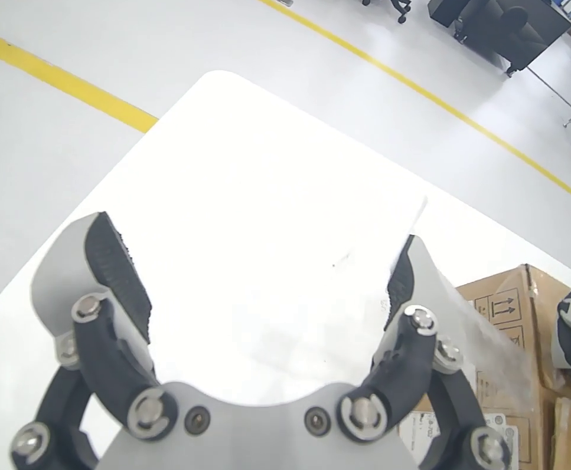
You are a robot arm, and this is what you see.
When the spot at column 527, row 37 and the spot at column 539, row 63 are compared by distance to the camera, the closer is the spot at column 527, row 37.
The z-distance from the camera to the spot at column 80, row 67 is 41.5 inches.
Given the spot at column 510, row 279 and the spot at column 113, row 92, the farther one from the lens is the spot at column 113, row 92.
